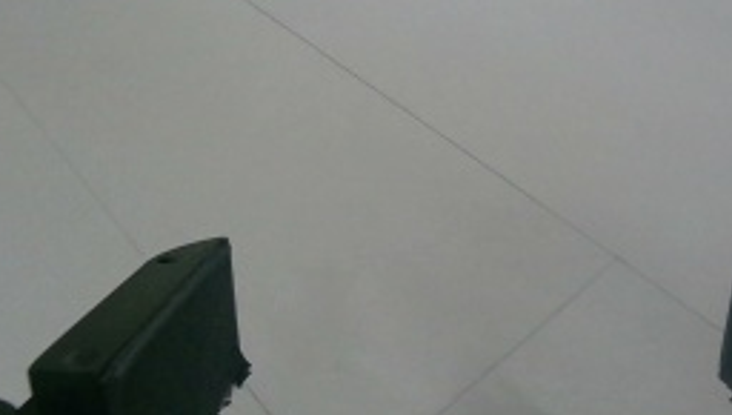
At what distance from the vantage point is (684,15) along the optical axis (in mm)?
234

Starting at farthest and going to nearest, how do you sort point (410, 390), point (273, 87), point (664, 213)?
point (273, 87)
point (664, 213)
point (410, 390)

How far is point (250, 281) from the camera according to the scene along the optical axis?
0.164 m

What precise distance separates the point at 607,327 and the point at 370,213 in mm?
71

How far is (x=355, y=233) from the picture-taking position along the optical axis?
0.173m

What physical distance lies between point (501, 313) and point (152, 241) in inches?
3.81

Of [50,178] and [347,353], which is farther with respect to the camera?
[50,178]

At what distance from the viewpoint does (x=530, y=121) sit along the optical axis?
199mm

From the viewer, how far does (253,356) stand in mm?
149

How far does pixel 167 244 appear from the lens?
17.5cm

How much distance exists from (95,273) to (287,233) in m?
0.051

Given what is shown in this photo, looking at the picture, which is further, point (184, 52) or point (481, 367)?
point (184, 52)

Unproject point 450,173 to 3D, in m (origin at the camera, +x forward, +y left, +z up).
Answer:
(0.186, -0.026, 0.010)

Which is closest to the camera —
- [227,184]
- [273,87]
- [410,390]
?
[410,390]

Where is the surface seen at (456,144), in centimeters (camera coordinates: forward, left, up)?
(19.4, -2.8, 2.0)

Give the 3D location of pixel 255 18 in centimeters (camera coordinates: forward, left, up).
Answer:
(25.1, 4.2, 7.3)

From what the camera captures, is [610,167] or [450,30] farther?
[450,30]

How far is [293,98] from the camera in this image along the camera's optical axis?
0.707 feet

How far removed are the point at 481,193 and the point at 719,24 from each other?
0.428 ft

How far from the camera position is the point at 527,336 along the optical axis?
0.479ft

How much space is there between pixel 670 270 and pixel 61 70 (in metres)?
0.214

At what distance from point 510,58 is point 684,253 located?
0.097m

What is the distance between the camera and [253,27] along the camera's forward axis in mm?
247
